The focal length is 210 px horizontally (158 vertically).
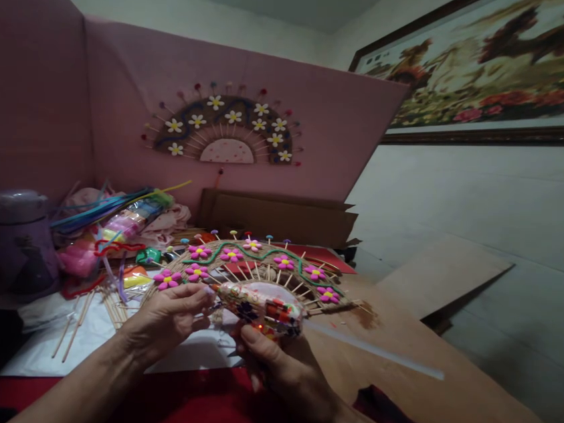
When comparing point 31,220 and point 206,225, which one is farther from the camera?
point 206,225

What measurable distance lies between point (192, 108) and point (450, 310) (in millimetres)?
1705

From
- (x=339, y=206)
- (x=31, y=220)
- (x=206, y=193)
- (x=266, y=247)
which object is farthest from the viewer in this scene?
(x=339, y=206)

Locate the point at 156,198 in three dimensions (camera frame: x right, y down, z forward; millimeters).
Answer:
(-312, -48, 465)

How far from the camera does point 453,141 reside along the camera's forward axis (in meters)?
1.513

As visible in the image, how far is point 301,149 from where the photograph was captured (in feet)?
2.102

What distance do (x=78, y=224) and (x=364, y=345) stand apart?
0.439m

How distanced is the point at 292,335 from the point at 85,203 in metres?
0.466

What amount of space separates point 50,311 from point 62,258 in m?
0.109

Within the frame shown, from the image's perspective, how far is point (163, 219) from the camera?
468 mm

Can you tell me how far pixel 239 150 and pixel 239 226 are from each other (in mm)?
279

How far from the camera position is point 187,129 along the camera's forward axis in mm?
481

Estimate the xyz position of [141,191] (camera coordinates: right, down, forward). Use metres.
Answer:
(-0.357, -0.071, 0.464)

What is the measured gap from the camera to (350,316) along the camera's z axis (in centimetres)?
43.5

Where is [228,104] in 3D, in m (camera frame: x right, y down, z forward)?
(-0.127, -0.341, 0.496)

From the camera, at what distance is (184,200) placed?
56.9cm

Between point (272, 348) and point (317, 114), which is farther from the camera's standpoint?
point (317, 114)

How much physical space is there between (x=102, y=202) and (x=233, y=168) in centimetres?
35.4

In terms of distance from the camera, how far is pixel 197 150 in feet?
1.703

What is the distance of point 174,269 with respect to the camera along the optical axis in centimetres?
32.5

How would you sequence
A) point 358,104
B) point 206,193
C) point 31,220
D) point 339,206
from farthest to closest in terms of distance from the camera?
point 339,206
point 358,104
point 206,193
point 31,220

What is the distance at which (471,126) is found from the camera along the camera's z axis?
1.431 meters

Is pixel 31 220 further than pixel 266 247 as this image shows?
No
